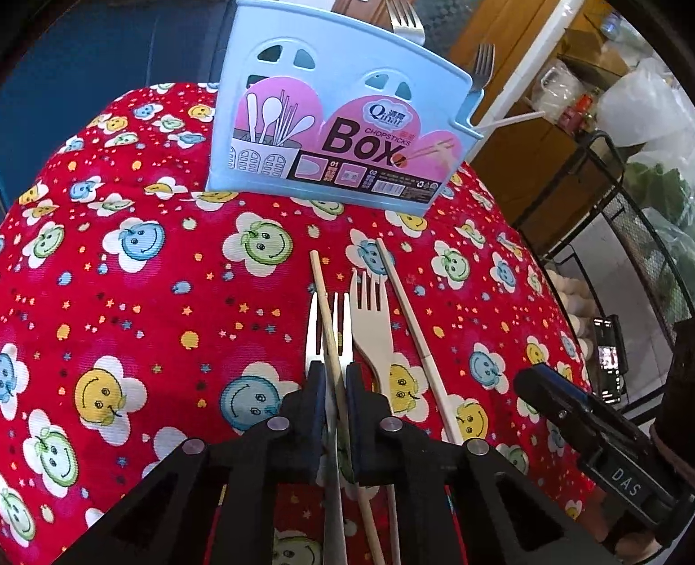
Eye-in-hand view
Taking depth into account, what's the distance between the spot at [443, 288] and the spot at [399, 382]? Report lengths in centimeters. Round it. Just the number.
9
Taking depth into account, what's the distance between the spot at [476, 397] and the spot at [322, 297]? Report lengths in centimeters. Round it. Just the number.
11
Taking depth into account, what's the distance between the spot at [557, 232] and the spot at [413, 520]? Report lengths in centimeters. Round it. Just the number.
86
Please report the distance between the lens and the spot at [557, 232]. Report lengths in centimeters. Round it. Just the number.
63
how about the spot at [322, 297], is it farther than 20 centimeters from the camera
No.
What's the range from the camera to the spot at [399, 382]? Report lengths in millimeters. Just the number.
138
